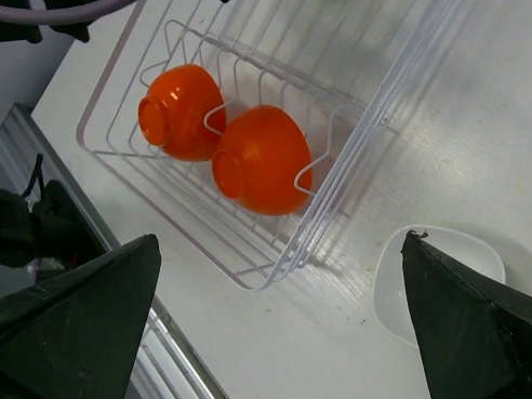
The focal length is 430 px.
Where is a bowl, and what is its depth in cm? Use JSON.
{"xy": [183, 95], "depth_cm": 44.2}
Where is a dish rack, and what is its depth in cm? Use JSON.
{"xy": [334, 20], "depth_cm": 48.1}
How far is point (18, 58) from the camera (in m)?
0.700
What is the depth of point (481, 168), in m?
0.392
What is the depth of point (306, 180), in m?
0.398
